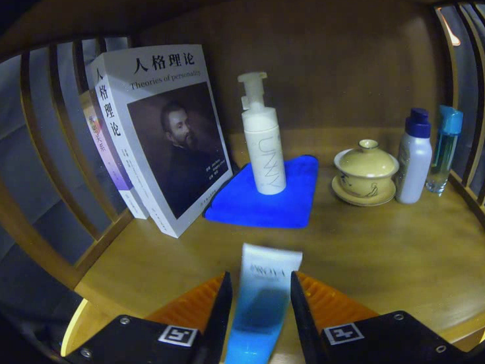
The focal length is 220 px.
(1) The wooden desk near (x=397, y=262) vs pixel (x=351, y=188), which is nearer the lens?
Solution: The wooden desk near (x=397, y=262), it seems.
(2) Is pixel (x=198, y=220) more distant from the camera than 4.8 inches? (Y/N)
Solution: Y
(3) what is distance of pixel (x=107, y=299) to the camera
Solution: Around 0.184 meters.
